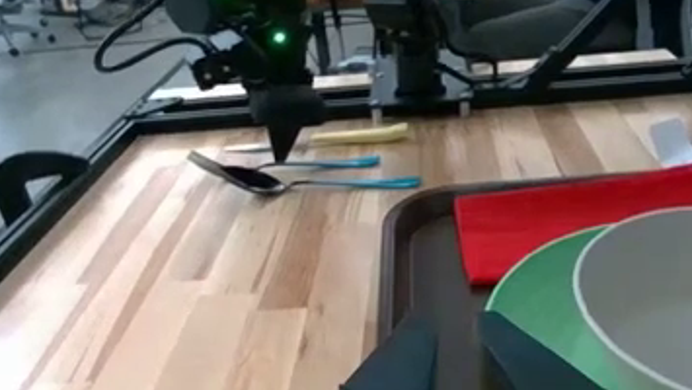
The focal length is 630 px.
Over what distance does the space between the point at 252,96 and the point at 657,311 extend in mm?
388

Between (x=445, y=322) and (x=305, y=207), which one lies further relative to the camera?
(x=305, y=207)

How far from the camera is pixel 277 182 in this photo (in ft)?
2.169

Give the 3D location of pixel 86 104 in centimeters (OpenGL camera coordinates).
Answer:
(-151.2, 52.6, -389.4)

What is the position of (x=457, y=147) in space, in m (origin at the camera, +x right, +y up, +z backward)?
(0.123, 0.052, -0.693)

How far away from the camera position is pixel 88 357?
460mm

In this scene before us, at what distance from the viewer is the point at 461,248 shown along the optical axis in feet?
1.659

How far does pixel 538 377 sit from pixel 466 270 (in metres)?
0.409

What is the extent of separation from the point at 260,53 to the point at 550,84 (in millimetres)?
380

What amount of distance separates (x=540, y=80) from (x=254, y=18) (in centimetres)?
37.8

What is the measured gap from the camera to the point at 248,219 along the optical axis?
24.22 inches

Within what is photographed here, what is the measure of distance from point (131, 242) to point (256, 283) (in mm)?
156

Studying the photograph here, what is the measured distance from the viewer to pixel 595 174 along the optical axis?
1.840 ft

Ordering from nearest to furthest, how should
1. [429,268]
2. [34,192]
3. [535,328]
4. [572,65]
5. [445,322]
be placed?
[535,328] → [445,322] → [429,268] → [34,192] → [572,65]

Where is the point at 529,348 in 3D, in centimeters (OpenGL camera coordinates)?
(2.6, -2.2, -8.8)

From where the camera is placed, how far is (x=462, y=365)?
1.297ft

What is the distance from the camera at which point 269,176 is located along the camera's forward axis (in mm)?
695

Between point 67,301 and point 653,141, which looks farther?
point 653,141

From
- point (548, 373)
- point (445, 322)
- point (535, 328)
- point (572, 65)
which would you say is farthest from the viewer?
point (572, 65)

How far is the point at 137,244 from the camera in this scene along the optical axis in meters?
0.597

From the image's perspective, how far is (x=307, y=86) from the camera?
610 millimetres

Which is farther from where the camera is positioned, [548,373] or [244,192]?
[244,192]

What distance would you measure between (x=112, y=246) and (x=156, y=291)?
0.340ft
